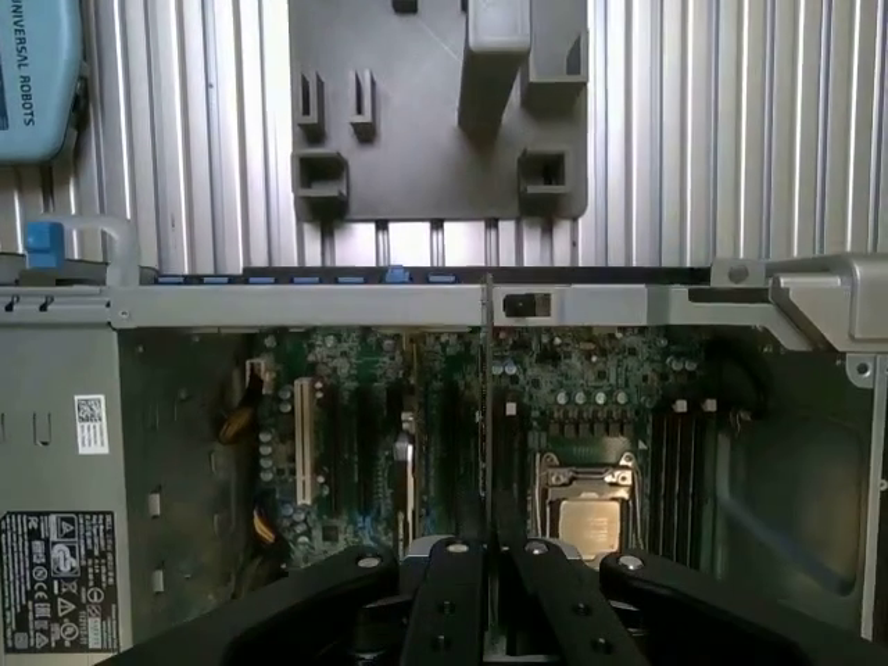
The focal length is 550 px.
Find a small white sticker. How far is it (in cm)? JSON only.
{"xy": [92, 423], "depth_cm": 23.3}
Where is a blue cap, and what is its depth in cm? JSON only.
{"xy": [45, 244], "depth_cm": 23.0}
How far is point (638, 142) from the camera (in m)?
0.389
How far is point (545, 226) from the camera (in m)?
0.392
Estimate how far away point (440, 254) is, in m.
0.394
